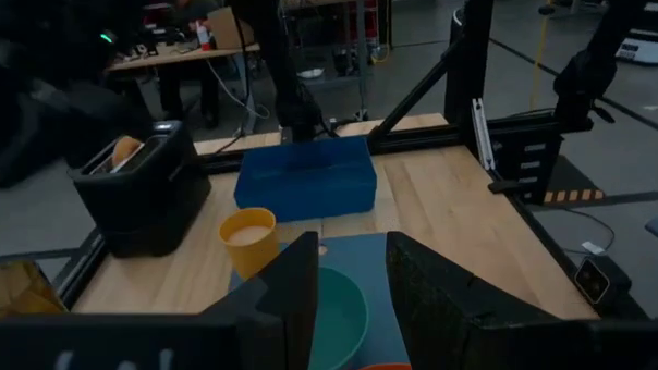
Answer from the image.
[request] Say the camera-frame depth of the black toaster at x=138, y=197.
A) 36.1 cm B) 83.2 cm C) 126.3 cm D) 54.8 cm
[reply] D) 54.8 cm
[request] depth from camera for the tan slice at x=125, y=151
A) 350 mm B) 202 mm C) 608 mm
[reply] C) 608 mm
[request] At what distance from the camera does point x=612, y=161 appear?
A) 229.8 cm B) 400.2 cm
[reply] A) 229.8 cm
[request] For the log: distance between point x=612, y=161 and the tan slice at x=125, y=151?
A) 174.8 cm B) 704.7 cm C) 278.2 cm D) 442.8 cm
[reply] C) 278.2 cm
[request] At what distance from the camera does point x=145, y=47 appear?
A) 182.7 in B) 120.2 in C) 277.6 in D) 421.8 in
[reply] B) 120.2 in
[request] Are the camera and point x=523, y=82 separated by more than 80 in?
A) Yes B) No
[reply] A) Yes
